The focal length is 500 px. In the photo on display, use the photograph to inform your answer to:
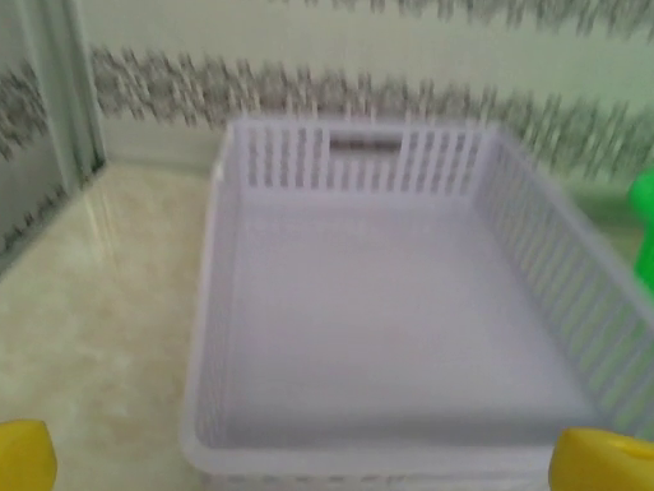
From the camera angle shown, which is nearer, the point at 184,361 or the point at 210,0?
the point at 184,361

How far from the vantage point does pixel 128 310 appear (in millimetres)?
360

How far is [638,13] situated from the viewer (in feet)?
1.445

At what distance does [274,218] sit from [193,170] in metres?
0.139

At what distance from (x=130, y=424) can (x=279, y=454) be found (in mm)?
137

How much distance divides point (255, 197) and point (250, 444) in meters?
0.261

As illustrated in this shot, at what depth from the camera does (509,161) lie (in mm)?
451

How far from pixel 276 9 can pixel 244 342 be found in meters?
0.310

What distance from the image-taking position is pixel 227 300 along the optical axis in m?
0.342

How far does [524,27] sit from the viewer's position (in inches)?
17.92

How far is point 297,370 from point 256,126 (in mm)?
229

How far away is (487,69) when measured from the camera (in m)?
0.478

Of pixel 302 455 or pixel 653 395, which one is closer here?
pixel 302 455

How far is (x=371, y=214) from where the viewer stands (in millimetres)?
485

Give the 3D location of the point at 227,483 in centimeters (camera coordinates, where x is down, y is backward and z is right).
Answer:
(10.3, -20.9, -4.3)

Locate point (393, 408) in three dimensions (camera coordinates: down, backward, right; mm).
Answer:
(102, -312, 41)

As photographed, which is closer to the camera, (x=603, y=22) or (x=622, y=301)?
(x=622, y=301)

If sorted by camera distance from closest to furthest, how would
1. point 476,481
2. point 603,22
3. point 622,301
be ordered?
point 476,481 < point 622,301 < point 603,22

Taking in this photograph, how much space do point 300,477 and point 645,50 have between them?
46.7cm

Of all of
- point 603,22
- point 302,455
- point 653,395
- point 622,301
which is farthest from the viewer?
point 603,22

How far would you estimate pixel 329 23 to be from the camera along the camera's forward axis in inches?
18.47

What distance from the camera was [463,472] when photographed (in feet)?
0.661

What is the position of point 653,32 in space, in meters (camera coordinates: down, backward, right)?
(-0.181, -0.448, 0.278)
